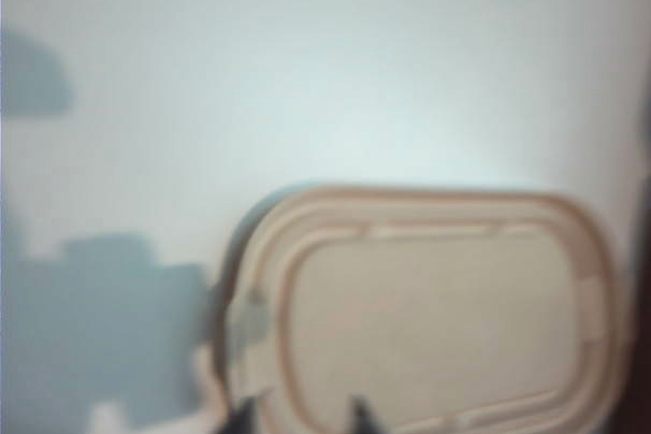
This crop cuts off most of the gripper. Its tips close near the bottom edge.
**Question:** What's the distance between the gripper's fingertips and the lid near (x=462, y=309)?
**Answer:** 5.8 in

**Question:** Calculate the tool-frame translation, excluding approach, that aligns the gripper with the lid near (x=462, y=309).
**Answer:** 2.3 in to the right / 2.7 in down

